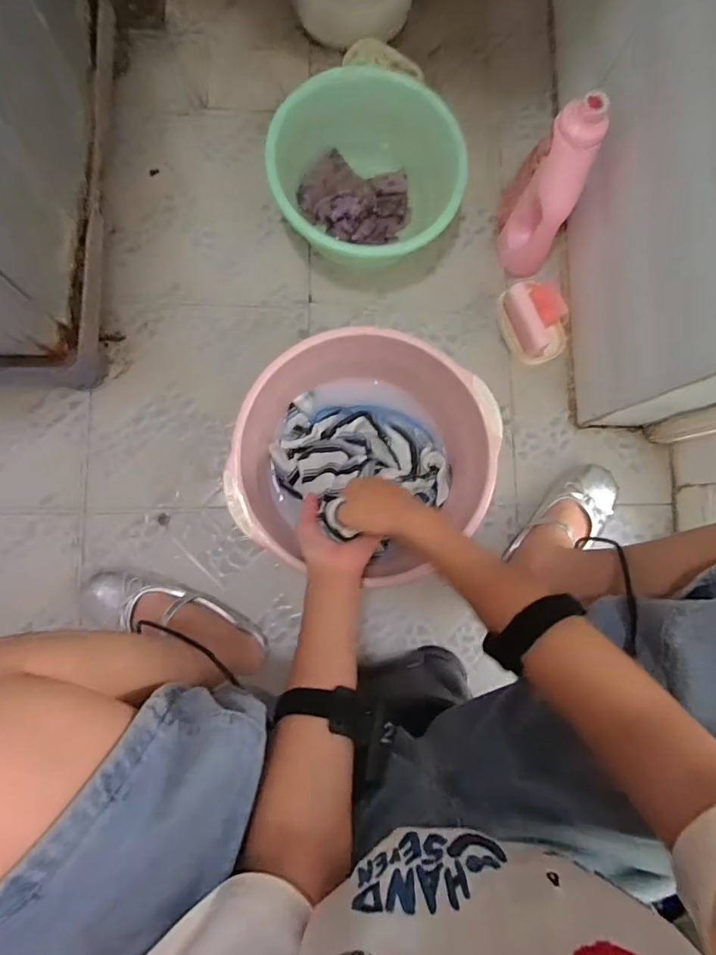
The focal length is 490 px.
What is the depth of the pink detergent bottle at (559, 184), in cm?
66.5
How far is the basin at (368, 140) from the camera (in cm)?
68.9
